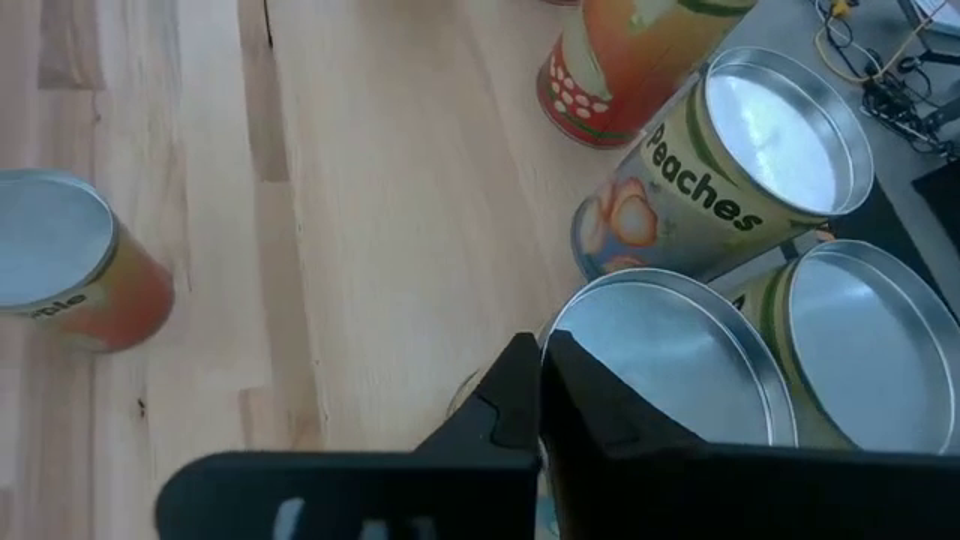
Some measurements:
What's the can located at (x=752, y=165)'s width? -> about 2.3 inches
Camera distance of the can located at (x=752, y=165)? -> about 5.9 inches
